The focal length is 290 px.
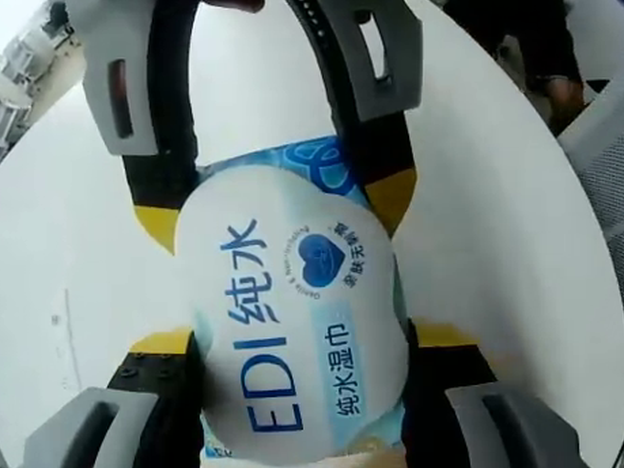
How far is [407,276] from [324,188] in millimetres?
121

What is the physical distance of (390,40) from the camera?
0.204 feet

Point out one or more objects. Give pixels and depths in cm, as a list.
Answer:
- wet wipe pack (295, 321): 8.7 cm
- white table (64, 240): 26.8 cm

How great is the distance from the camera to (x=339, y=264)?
90mm

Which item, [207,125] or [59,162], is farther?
[59,162]

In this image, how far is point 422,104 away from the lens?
226mm

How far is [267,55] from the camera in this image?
0.277 m

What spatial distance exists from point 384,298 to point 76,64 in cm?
365.9

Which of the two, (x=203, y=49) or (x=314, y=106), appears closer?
(x=314, y=106)

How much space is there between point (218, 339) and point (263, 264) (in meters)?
0.030

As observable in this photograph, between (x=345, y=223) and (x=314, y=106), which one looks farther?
(x=314, y=106)

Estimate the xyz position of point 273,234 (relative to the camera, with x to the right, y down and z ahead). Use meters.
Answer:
(-0.012, 0.000, 0.092)

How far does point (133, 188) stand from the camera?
0.089 metres

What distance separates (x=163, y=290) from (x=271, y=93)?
21.2 cm

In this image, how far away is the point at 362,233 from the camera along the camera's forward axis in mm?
93

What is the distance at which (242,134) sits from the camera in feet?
0.825

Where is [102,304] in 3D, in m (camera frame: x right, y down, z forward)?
(-0.211, 0.079, 0.233)

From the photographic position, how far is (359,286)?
8.9 centimetres
